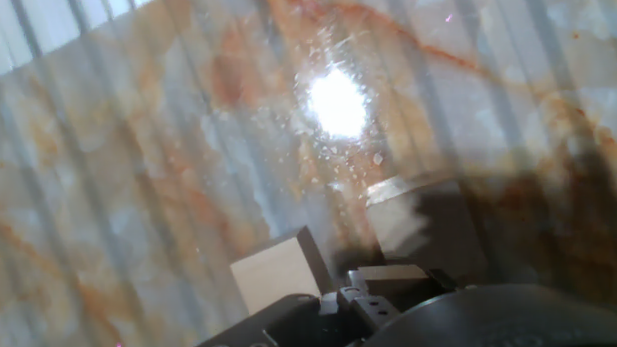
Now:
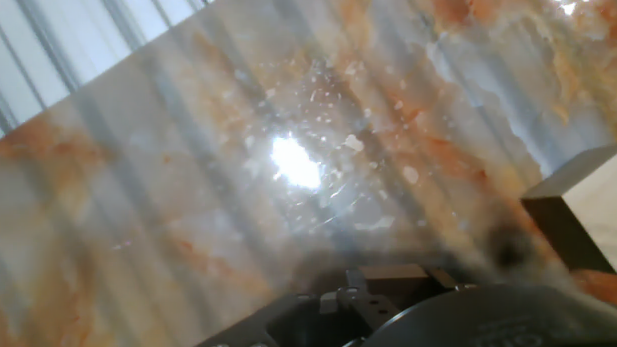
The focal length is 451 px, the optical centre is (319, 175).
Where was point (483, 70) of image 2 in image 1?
[242, 145]
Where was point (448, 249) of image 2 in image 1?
[187, 275]
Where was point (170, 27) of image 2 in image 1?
[14, 68]
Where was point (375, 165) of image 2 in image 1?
[146, 202]
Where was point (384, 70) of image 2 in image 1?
[165, 130]
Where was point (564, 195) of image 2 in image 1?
[232, 266]
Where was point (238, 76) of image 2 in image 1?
[57, 114]
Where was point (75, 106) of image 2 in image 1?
out of view
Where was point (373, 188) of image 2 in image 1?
[142, 219]
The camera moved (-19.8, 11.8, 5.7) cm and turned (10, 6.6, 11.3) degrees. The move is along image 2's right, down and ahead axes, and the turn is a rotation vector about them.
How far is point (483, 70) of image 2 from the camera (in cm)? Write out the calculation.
Same point in image 1: (242, 145)
Lens distortion: small
With the camera's turn undone = (242, 145) rotated by (-10, -6.6, -11.3) degrees = (190, 245)
Disparity in x = 190 - 483 = -293 px
Pixels from centre = 190 - 319 = -129 px
Depth = (focal length * move right - pixels from centre * move ahead) / disparity = (451 * (-19.8) - (-129) * 5.7) / (-293) = (-8929.8 - (-735.3)) / (-293) = -8194.5 / (-293) = 28.0 cm
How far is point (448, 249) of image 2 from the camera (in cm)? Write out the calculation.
Same point in image 1: (187, 275)
Lens distortion: small
With the camera's turn undone = (187, 275) rotated by (-10, -6.6, -11.3) degrees = (151, 400)
Disparity in x = 151 - 448 = -297 px
Pixels from centre = 151 - 319 = -168 px
Depth = (focal length * move right - pixels from centre * move ahead) / disparity = (451 * (-19.8) - (-168) * 5.7) / (-297) = (-8929.8 - (-957.6)) / (-297) = -7972.2 / (-297) = 26.8 cm
